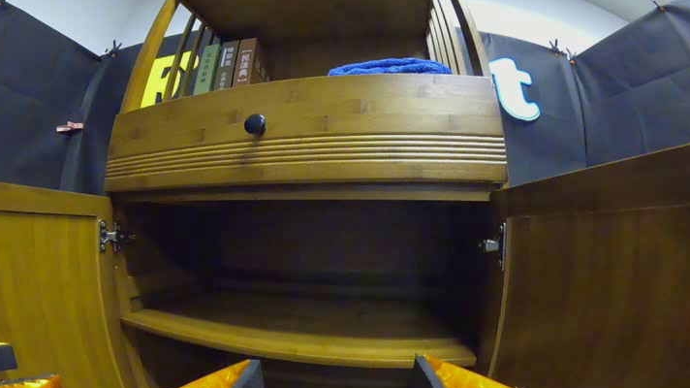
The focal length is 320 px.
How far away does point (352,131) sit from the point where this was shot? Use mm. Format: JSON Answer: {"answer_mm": 349}
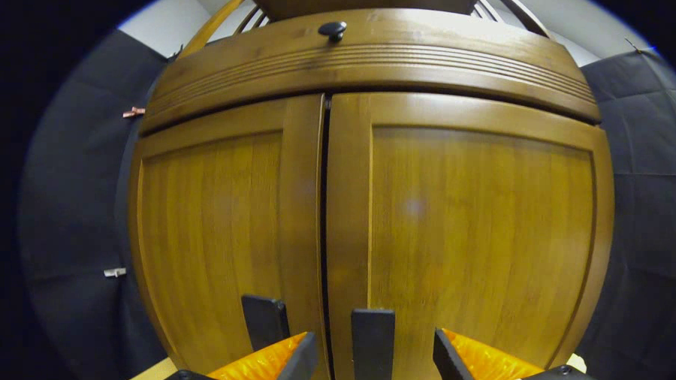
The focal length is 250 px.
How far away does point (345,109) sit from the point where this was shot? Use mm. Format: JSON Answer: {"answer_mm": 186}
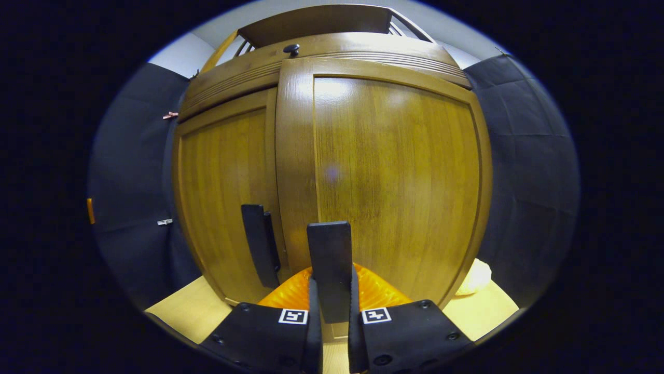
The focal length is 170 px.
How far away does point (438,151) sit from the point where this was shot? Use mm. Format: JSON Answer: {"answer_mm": 152}
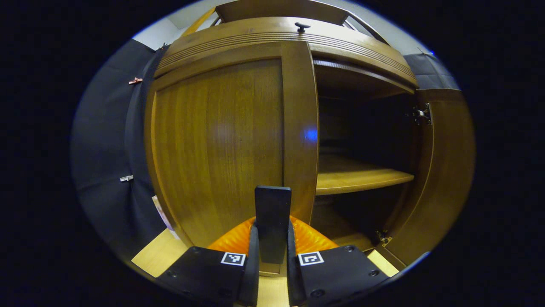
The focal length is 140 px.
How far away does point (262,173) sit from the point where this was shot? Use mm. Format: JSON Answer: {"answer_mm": 161}
